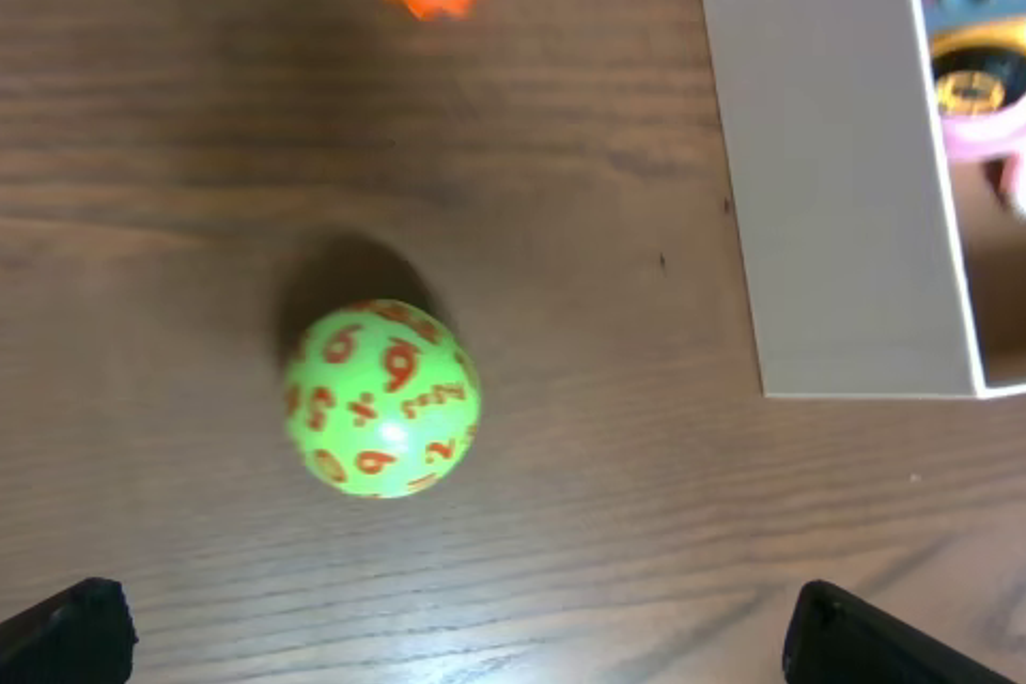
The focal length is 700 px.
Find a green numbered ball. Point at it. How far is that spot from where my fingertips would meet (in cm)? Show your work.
Where the fingertips would meet: pixel (442, 619), depth ≈ 9.5 cm
Green numbered ball: pixel (383, 385), depth ≈ 20.5 cm
Ahead = object depth - fingertip depth = 20.5 - 9.5 = 11.0 cm
Right of the fingertips ≈ -1.8 cm
Down from the fingertips ≈ -3.0 cm
Distance = √(ahead² + right² + down²) = √(11.0² + (-1.8)² + (-3.0)²) = 11.5 cm
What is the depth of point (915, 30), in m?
0.193
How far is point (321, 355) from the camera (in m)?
0.212
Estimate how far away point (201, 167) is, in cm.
26.2
